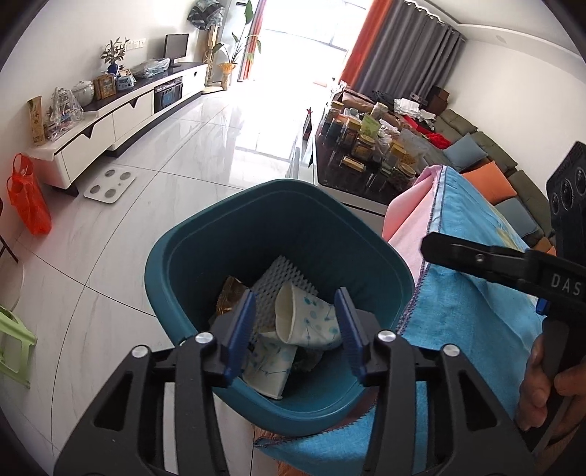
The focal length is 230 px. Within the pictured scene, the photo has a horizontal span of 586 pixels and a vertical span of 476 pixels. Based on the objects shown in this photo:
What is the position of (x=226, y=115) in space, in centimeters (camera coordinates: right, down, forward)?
(-66.7, -116.1, 187.7)

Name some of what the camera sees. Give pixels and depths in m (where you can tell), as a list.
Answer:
- flattened cup (269, 366)
- teal trash bin (205, 234): 0.191 m
- paper cup (308, 322): 0.235 m

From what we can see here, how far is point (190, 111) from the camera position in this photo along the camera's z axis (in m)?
1.767

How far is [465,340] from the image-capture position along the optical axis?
10.1 centimetres

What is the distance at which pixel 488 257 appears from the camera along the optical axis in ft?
0.293

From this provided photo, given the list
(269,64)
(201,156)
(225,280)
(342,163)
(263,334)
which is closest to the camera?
(263,334)

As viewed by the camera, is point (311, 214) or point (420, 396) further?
point (311, 214)

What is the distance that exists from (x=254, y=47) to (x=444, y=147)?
279.9 cm

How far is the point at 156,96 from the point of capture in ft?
4.122

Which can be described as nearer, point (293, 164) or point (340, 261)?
point (340, 261)

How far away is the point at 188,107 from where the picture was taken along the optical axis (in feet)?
5.948

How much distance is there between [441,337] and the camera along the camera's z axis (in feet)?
0.337

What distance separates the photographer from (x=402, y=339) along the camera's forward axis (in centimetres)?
7.1

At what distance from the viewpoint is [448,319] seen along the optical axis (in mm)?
112

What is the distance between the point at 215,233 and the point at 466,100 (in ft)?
11.900

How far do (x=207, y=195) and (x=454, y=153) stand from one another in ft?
7.302

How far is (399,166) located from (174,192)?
1.137 metres

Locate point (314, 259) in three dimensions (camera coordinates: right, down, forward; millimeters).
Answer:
(23, 29, 279)
